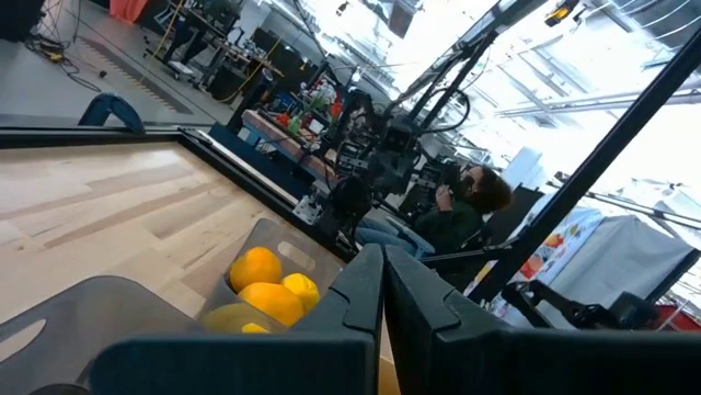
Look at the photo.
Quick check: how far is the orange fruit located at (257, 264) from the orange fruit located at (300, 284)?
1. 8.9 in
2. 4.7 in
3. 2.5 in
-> 3
